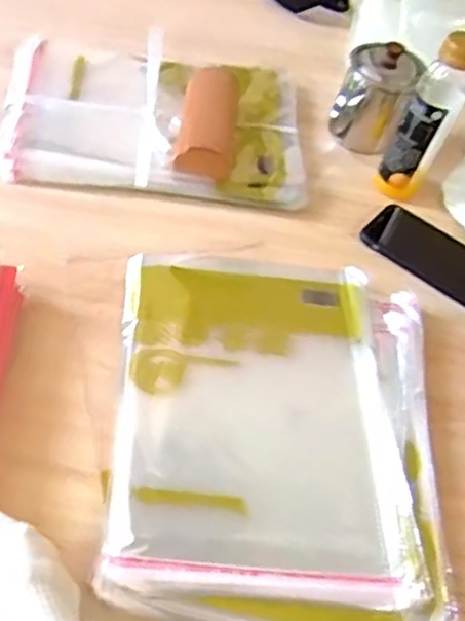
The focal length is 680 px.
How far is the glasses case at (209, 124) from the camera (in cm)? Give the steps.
Opposite edges: (213, 66), (203, 177)
Actual size ≈ 12.8 cm
Apparent size = √((213 - 203)² + (177 - 66)²) = 111 px
Depth = focal length × actual size / apparent size = 680 × 12.8 / 111 = 78.4 cm
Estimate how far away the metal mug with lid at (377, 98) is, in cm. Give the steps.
Opposite edges: (398, 43), (343, 147)
Actual size ≈ 14.0 cm
Apparent size = √((398 - 343)² + (147 - 43)²) = 118 px
Depth = focal length × actual size / apparent size = 680 × 14.0 / 118 = 80.7 cm
